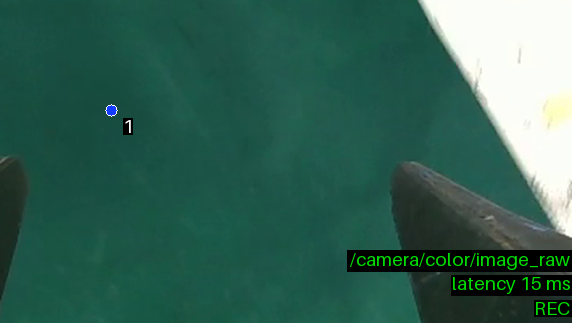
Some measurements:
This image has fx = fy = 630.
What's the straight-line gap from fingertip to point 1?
10.8 centimeters
